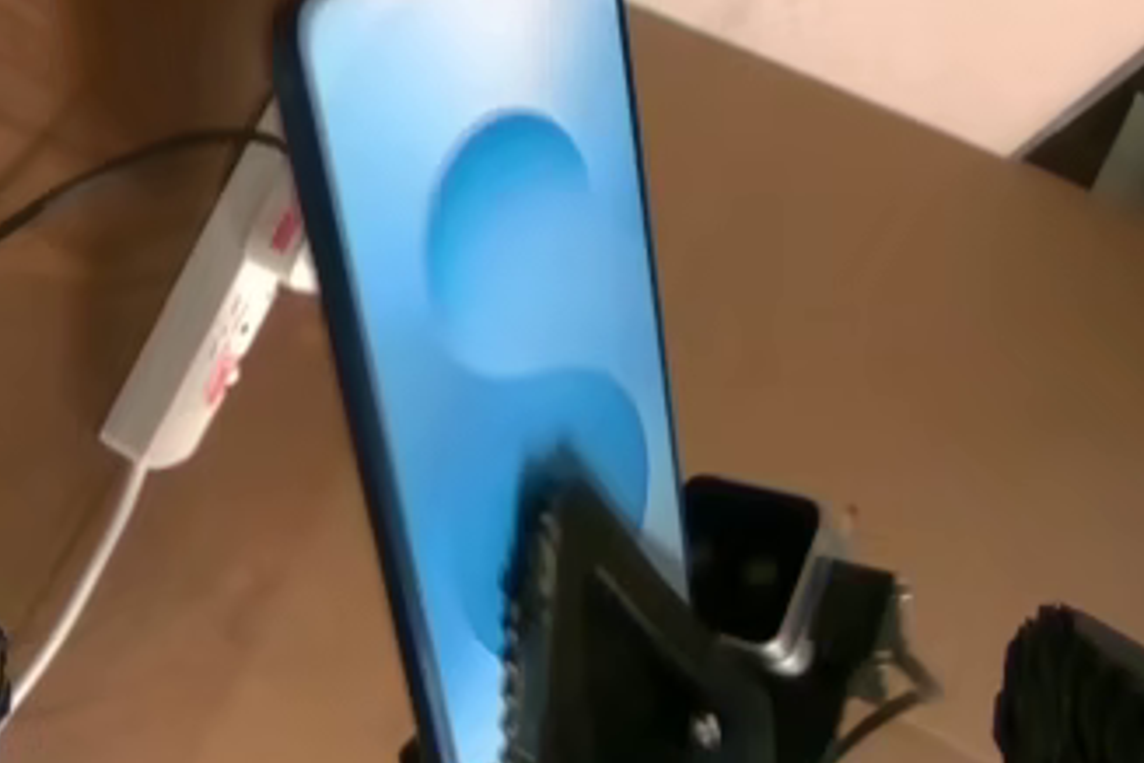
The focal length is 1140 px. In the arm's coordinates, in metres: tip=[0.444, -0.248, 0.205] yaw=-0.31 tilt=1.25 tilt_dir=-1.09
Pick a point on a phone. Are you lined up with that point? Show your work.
Phone: pixel (453, 54)
Going straight down, the gripper lands: left of the image
Gap right in the image ≈ 0.080 m
Gap up in the image ≈ -0.052 m
Image right, in the arm's axes = (cos(yaw), sin(yaw)) = (cos(-0.31), sin(-0.31)) = (0.952, -0.305)
Image up, in the arm's axes = (-sin(yaw), cos(yaw)) = (0.305, 0.952)
Move = gap right × image right + gap up × image up = 0.080 × (0.952, -0.305) + (-0.052) × (0.305, 0.952) = (0.060, -0.074) m
Goal = tip + move = (0.444, -0.248) + (0.060, -0.074) = (0.504, -0.322) m
Length of the move = √(0.060² + (-0.074)²) = 0.095 m
Lined up (within 0.02 m)? 0.095 ≥ 0.02, so no
